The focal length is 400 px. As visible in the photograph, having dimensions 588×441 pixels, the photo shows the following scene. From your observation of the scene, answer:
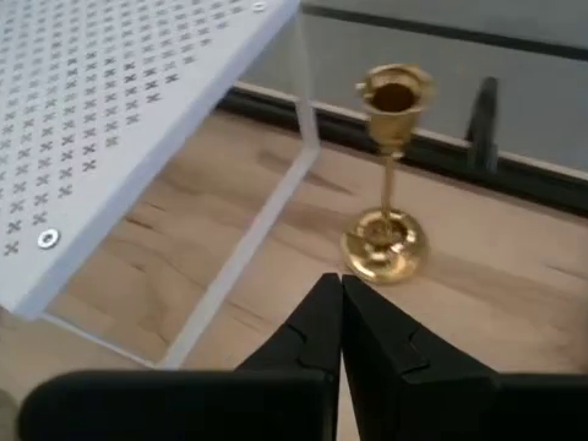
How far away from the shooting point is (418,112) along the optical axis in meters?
0.176

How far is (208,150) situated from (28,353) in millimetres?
230

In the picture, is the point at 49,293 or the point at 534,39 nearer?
the point at 49,293

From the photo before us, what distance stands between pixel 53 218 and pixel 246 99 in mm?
263

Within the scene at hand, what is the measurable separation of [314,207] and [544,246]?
18.3cm

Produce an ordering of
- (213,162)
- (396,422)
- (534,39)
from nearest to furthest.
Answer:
(396,422) < (213,162) < (534,39)

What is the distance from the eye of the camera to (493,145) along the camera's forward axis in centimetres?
31.2

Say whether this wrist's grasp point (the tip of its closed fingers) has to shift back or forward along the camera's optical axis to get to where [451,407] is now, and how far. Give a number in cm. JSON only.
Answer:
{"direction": "back", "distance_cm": 6.6}

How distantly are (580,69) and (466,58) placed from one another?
1.410ft

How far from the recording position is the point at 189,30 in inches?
9.14

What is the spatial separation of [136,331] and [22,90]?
7.21 inches

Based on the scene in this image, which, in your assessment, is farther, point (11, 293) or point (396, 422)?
point (11, 293)

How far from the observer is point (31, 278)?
16.0 centimetres

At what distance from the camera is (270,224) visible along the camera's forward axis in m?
0.343

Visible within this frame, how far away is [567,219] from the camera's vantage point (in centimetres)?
30.5

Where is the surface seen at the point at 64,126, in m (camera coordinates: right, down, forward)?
(-0.117, -0.048, 0.204)

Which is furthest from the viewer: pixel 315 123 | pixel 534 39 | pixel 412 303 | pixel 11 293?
pixel 534 39

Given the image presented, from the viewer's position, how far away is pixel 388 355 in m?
0.062

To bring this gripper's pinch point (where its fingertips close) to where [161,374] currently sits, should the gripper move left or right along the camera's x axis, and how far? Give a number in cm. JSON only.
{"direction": "left", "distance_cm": 2.5}

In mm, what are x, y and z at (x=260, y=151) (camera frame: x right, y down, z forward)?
(-32, -67, 387)

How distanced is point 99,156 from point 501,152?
30.0 cm

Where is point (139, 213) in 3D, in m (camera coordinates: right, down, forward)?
(-0.142, -0.006, 0.369)

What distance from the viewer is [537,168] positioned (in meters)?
0.313

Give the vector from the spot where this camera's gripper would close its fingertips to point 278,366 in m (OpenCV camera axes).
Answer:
(-0.015, 0.003, -0.050)

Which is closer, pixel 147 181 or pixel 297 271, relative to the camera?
pixel 147 181

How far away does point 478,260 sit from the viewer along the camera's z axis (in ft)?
0.984

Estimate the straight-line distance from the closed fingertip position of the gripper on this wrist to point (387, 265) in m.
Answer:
0.198
